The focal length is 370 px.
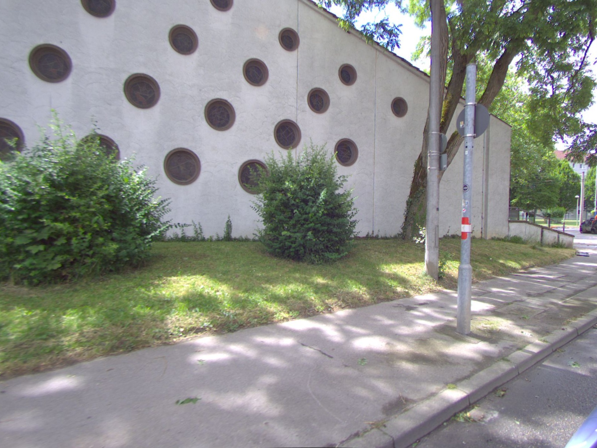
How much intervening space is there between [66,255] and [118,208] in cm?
92

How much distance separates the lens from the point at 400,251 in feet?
29.3

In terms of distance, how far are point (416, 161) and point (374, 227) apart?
2.75m

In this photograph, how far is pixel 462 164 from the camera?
537 inches

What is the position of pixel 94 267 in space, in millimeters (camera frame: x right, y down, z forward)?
(-2762, 561, 5163)

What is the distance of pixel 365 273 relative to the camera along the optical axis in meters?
6.94

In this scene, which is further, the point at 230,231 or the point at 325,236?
the point at 230,231

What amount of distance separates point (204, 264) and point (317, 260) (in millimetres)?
2186

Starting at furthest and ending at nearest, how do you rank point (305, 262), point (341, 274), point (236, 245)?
point (236, 245)
point (305, 262)
point (341, 274)

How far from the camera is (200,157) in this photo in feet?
34.6

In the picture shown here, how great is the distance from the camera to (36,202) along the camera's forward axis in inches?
185

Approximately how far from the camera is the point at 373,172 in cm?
1233

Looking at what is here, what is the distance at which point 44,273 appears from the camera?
489 centimetres

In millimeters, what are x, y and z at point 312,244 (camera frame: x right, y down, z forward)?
(279, 385, 7131)

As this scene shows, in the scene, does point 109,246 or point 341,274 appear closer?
point 109,246

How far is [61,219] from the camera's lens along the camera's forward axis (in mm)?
4866

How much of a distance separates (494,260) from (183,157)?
8.82 metres

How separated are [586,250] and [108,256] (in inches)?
719

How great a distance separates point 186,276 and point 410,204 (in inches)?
270

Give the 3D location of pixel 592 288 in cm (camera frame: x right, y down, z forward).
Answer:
(599, 127, 731)

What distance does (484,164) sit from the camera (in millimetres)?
13980

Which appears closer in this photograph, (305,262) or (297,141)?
(305,262)

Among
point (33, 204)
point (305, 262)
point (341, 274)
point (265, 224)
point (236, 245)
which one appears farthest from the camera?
point (236, 245)
